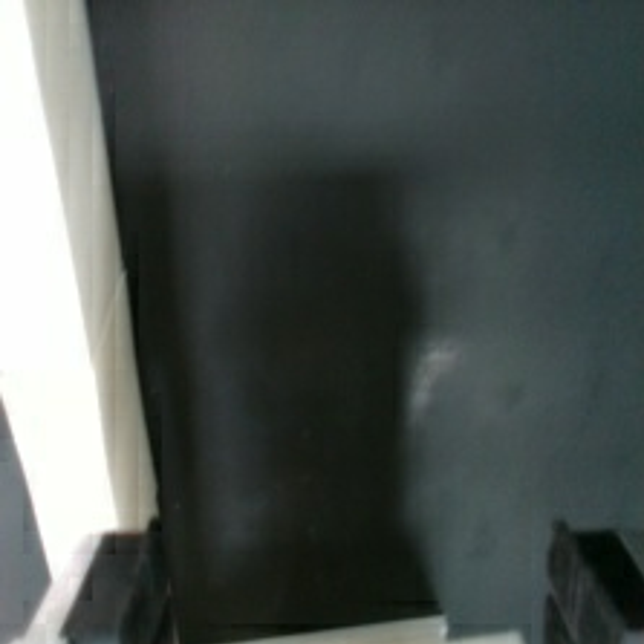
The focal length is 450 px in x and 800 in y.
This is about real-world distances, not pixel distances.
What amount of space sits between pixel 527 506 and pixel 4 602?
8.07 inches

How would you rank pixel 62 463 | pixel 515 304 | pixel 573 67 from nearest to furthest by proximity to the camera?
pixel 62 463 < pixel 573 67 < pixel 515 304

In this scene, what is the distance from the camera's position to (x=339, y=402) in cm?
16.0

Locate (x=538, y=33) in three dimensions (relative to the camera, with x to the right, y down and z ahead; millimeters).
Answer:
(60, -45, 127)

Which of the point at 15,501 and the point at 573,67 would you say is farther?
the point at 15,501

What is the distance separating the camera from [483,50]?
0.127m

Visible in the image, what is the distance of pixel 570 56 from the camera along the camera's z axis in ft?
0.425

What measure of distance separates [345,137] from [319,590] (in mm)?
109

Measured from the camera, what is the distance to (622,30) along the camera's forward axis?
0.128 metres

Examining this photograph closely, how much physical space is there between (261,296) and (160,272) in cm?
3.1

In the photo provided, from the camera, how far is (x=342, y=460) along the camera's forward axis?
16.8 cm

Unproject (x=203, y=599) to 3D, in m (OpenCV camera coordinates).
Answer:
(-0.048, 0.063, 0.185)

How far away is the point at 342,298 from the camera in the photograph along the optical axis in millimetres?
148

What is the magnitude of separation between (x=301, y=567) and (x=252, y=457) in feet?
0.125

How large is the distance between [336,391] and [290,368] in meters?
0.017

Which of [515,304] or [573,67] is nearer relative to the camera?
[573,67]

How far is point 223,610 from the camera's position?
0.188 meters

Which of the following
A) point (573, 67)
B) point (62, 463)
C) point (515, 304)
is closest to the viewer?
point (62, 463)

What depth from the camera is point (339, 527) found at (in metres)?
0.179

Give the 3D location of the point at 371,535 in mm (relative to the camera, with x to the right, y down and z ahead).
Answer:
(20, 48, 182)

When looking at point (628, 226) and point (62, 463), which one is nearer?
point (62, 463)

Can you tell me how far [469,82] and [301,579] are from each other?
12.3cm

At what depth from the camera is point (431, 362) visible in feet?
0.520
